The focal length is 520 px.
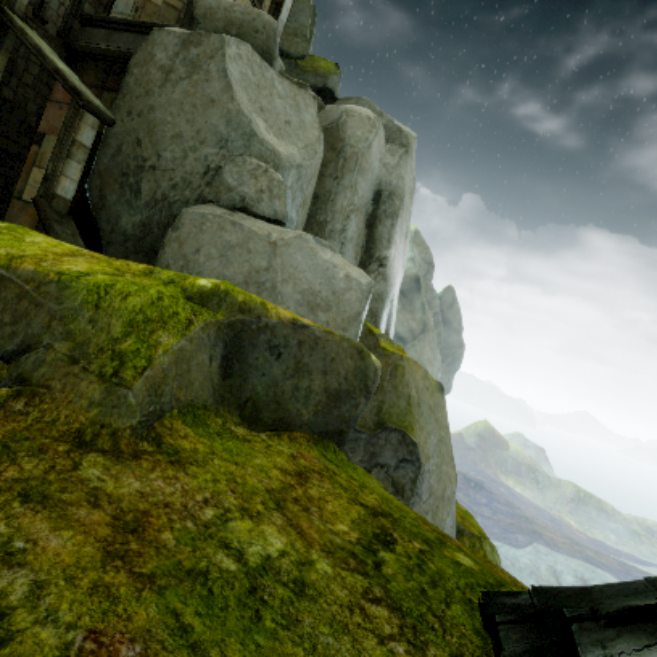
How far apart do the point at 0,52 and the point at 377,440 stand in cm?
1241

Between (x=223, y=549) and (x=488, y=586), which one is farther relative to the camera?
(x=488, y=586)

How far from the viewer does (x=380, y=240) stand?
686 inches

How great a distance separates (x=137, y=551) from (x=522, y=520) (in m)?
65.5

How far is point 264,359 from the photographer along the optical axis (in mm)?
4939

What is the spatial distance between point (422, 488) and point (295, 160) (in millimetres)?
8657

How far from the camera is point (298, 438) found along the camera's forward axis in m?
4.97

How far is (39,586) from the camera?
2.03 m

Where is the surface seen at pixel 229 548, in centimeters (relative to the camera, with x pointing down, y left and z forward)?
(113, 53, 279)

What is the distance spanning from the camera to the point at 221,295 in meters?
4.78

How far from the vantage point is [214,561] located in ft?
8.64

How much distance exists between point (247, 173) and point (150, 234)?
2490mm

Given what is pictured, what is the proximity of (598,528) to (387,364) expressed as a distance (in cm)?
7336

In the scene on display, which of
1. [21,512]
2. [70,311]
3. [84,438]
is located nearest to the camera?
[21,512]

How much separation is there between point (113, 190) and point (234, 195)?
10.4 ft

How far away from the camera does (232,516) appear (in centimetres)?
310

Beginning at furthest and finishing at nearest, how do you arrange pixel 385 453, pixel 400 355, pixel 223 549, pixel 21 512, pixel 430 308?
pixel 430 308 > pixel 400 355 > pixel 385 453 > pixel 223 549 > pixel 21 512

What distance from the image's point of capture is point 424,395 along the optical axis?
1476 cm

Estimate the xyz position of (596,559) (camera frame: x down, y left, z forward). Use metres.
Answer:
(22.37, -26.05, 58.11)

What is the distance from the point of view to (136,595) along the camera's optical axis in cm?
221

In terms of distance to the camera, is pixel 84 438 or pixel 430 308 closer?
pixel 84 438

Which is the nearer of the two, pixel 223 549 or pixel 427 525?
pixel 223 549

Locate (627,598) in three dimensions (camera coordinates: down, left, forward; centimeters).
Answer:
(128, -142, 288)
